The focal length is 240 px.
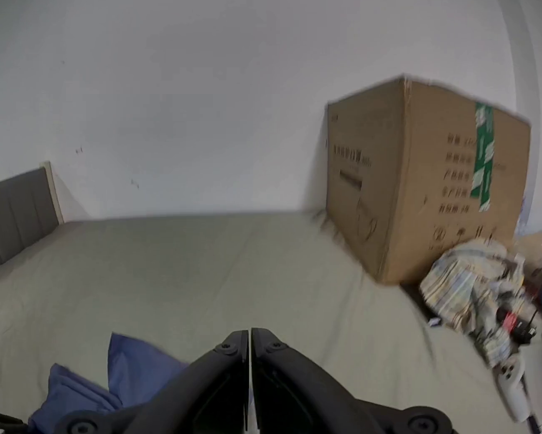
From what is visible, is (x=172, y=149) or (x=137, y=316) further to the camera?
(x=172, y=149)

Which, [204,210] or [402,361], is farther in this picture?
[204,210]

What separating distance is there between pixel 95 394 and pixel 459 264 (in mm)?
758

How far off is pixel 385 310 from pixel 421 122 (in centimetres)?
40.9

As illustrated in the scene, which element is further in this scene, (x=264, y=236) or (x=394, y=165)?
(x=264, y=236)

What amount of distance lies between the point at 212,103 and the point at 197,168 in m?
0.30

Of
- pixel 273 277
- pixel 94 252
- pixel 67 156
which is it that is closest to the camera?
pixel 273 277

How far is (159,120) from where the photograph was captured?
95.7 cm

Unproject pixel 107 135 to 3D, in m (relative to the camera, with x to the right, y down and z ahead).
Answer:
(-0.811, -0.421, 0.960)

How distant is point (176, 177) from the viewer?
1.05 m

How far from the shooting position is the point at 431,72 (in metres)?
0.88

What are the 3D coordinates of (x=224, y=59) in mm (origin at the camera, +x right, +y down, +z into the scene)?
(-189, -690, 878)

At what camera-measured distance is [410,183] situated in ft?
1.51

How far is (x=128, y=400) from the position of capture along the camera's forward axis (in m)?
0.25

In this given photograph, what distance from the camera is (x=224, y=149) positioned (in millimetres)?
1022

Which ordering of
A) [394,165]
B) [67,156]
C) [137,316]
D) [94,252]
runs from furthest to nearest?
[67,156] → [94,252] → [394,165] → [137,316]

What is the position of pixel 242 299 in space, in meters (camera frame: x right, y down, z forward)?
(-0.063, 0.186, 0.509)

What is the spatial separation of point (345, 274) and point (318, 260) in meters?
0.10

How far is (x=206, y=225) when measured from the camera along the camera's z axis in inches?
36.47

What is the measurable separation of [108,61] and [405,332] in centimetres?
153.1

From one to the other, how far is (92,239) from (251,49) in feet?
3.47

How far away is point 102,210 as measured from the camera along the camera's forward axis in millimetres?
1088

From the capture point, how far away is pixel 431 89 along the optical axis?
1.270 ft
